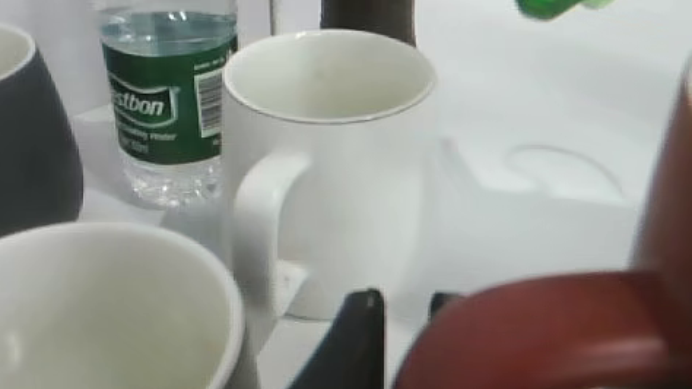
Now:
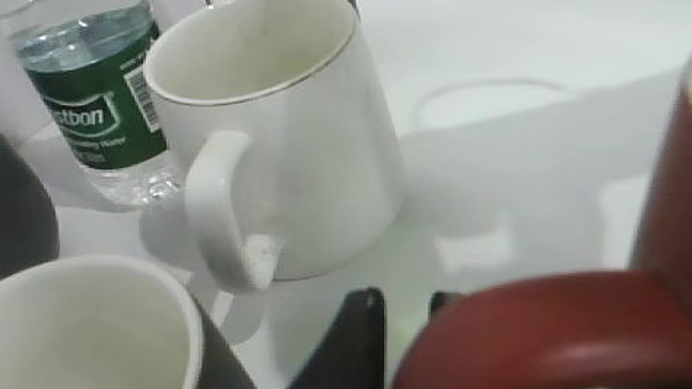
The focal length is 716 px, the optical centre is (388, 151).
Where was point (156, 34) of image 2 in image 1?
[235, 47]
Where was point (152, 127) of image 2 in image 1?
[205, 133]
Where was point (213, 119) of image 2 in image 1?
[280, 133]
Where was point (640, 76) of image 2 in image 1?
hidden
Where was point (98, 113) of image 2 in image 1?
[159, 104]
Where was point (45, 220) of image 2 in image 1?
[74, 194]
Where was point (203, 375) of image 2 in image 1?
[236, 367]
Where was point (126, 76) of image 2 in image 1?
[196, 77]
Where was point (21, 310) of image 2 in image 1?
[57, 261]
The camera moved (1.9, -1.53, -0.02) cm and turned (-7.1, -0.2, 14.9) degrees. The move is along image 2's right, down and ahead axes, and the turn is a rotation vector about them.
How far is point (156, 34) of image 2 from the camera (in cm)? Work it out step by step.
Match in image 1: (235, 47)
Lens distortion: small
Corrected for the turn = (235, 47) rotated by (7.1, 0.2, -14.9) degrees = (200, -1)
Disparity in x = 200 - 156 = 44 px
Pixels from centre = 200 - 388 = -188 px
Depth = (focal length * move right - pixels from centre * move ahead) / disparity = (716 * 1.9 - (-188) * (-0.02)) / 44 = (1360.4 - 3.76) / 44 = 1356.64 / 44 = 30.8 cm
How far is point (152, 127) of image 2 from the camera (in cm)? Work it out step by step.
Match in image 1: (205, 133)
Lens distortion: small
Corrected for the turn = (205, 133) rotated by (7.1, 0.2, -14.9) degrees = (196, 92)
Disparity in x = 196 - 152 = 44 px
Pixels from centre = 196 - 388 = -192 px
Depth = (focal length * move right - pixels from centre * move ahead) / disparity = (716 * 1.9 - (-192) * (-0.02)) / 44 = (1360.4 - 3.84) / 44 = 1356.56 / 44 = 30.8 cm
